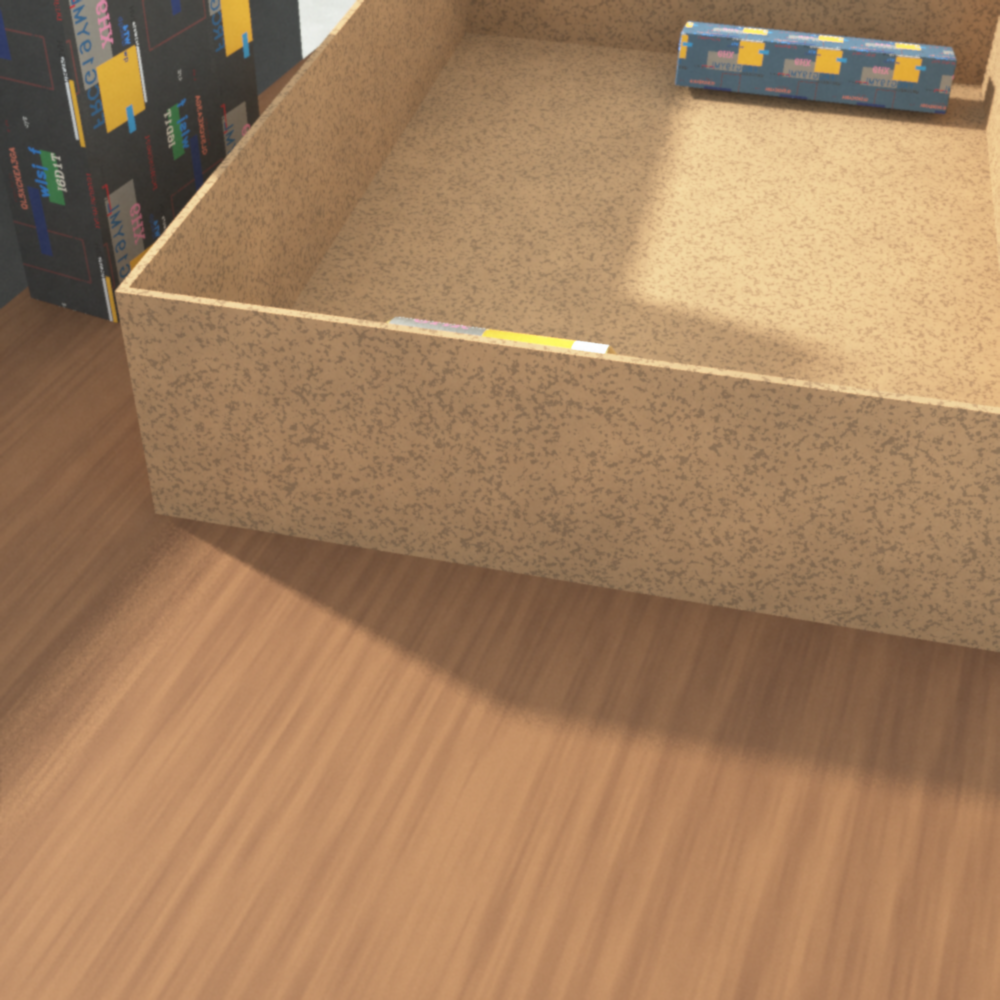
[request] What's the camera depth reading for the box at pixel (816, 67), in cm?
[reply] 98.7 cm.
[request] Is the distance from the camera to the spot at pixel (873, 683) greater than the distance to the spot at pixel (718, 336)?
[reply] No.
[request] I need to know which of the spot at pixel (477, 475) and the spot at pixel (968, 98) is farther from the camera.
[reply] The spot at pixel (968, 98).
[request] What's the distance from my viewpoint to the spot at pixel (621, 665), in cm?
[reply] 58.9 cm.
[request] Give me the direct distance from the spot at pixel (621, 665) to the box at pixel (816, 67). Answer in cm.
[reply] 57.1 cm.
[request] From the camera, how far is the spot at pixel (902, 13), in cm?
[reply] 102.3 cm.
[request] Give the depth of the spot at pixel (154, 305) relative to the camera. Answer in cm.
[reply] 58.2 cm.
